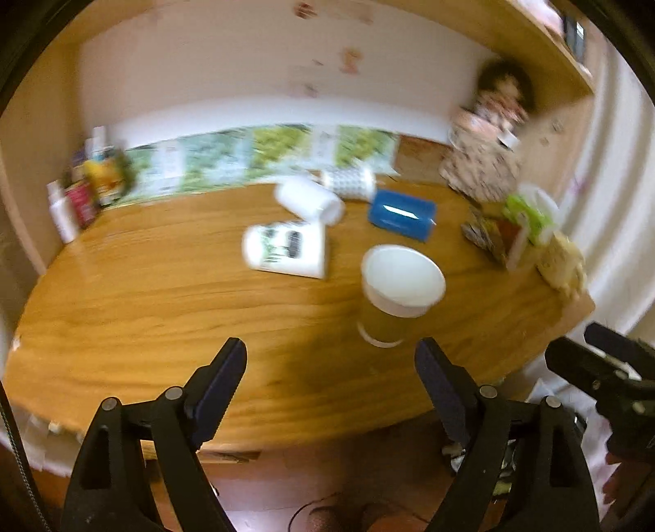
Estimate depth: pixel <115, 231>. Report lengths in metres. 0.336
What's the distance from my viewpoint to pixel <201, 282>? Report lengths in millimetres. 278
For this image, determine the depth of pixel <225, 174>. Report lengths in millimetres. 495
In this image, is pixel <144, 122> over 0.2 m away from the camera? yes
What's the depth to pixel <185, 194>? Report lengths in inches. 16.8
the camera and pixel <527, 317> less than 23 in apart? yes
